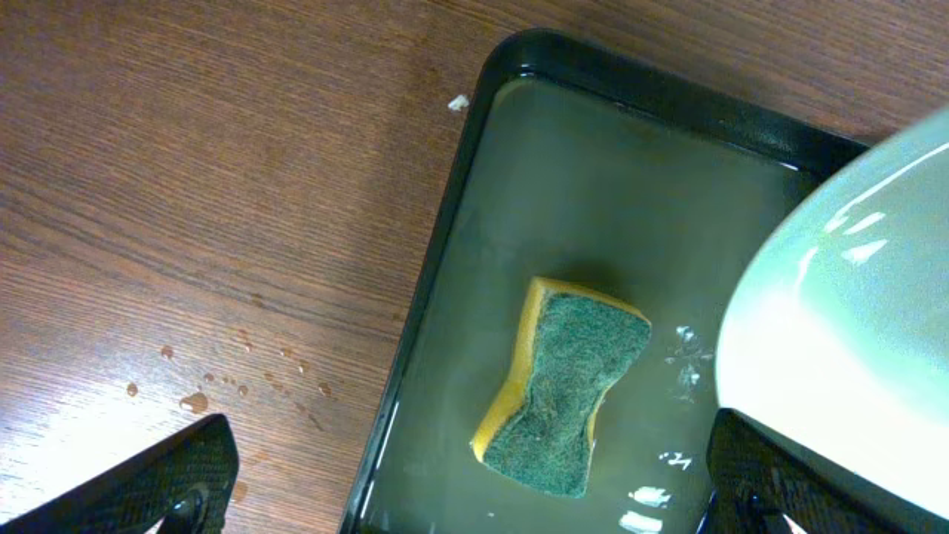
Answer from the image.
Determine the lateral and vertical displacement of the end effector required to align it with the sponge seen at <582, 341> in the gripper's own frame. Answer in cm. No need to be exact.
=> Move the gripper 5 centimeters to the right and 5 centimeters down.
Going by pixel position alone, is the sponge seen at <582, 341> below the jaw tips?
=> No.
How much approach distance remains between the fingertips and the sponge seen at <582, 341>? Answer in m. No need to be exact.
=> Roughly 0.11 meters.
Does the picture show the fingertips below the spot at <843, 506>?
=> No.
